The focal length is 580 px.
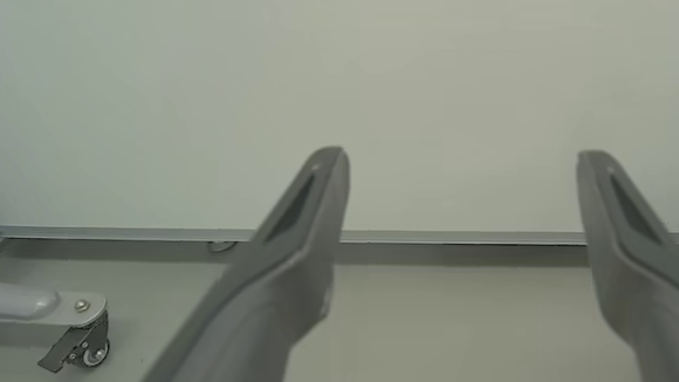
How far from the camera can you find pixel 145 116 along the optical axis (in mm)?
691

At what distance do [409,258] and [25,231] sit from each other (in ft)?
1.712

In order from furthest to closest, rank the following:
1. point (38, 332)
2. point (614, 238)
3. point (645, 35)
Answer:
point (38, 332), point (645, 35), point (614, 238)

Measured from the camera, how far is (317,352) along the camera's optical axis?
2.313ft

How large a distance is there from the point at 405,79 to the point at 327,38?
0.090 metres

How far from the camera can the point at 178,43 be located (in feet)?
2.035

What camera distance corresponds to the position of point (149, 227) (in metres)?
0.809

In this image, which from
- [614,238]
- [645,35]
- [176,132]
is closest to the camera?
[614,238]

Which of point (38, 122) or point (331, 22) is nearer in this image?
point (331, 22)

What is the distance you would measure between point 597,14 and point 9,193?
75.4 cm

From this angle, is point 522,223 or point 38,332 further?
point 38,332

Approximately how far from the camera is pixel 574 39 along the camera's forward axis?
0.519 m

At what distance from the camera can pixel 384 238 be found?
28.95 inches

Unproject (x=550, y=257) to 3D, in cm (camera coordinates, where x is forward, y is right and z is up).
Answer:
(74.9, 28.2, -9.1)

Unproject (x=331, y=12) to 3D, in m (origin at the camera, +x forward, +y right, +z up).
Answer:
(0.559, -0.008, 0.176)

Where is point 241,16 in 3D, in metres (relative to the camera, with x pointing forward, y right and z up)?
(0.584, -0.098, 0.175)

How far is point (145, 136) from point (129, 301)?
243 millimetres

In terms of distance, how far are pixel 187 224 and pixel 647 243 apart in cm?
74.8

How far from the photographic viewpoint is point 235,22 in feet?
1.934

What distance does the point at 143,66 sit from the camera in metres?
0.647

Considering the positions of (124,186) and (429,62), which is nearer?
(429,62)

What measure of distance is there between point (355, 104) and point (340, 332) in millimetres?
279

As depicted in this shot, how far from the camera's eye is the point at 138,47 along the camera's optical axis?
63.3cm
